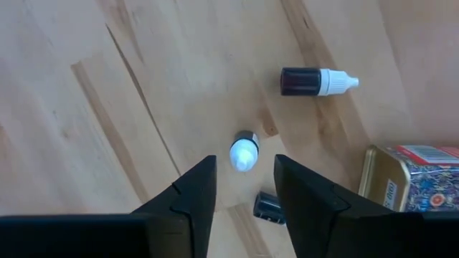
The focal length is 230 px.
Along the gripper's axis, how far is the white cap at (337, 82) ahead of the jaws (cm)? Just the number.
5.2
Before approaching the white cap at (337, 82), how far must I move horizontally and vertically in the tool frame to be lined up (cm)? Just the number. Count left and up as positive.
[-5.8, 3.2]
